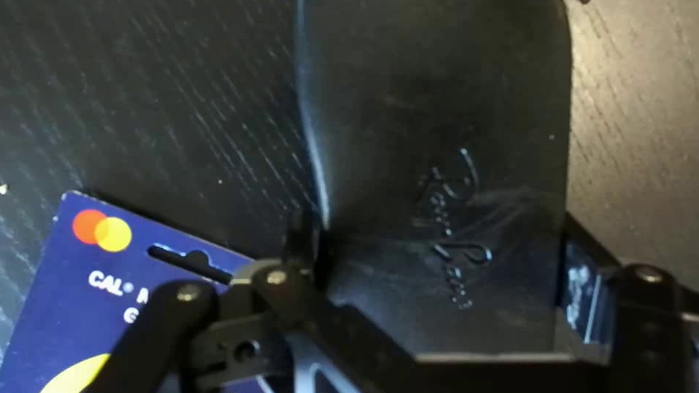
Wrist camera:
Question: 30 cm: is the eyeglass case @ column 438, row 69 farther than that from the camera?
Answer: No

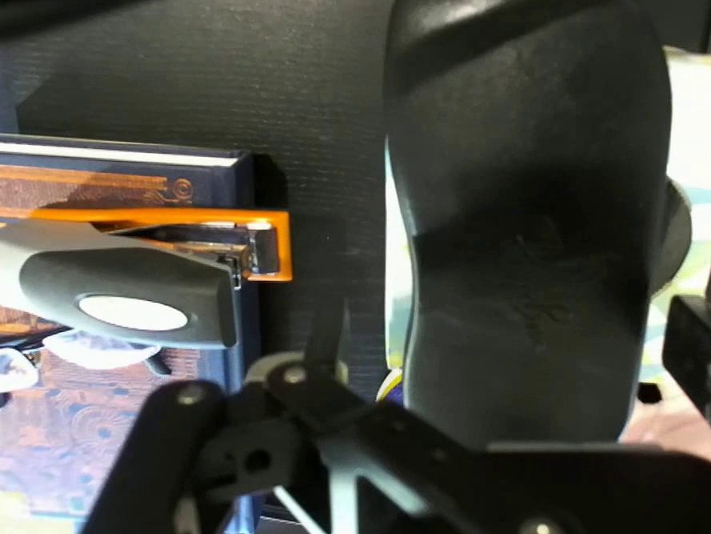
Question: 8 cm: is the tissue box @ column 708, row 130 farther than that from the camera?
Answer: Yes

